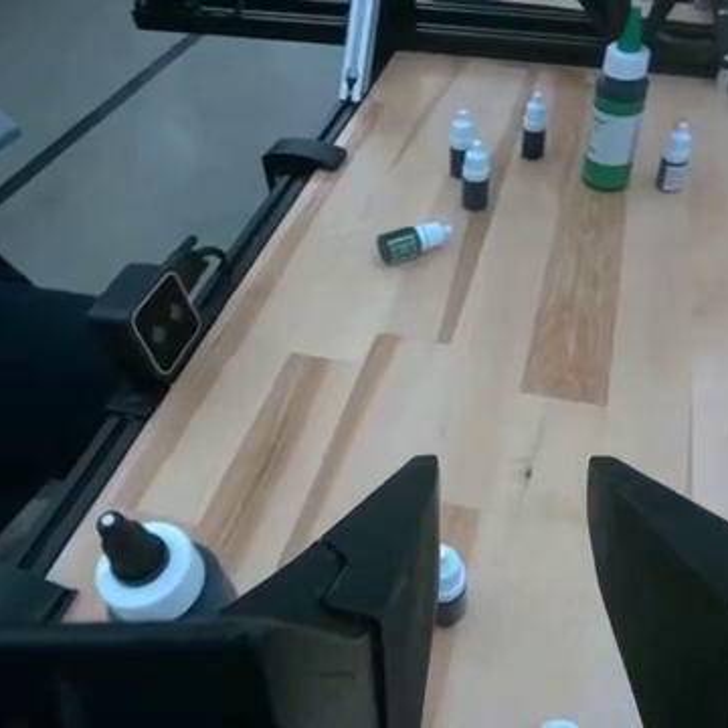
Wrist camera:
### To get the larger bottle seen at [621, 81] sliding toward the dark nozzle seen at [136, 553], which side of it do I hit, left or right, camera view?
right

### If the picture were mirrored vertically, on which side of the dark nozzle would the larger bottle seen at [621, 81] show up, right or left?
right

### If the rule is 'grab the larger bottle seen at [621, 81] unless it is closer to the camera than the dark nozzle', should the larger bottle seen at [621, 81] be grabbed?
yes

### Suppose both were swapped for identical balls at the same spots. Which ball would appear larger, the dark nozzle or the larger bottle seen at [621, 81]?
the dark nozzle

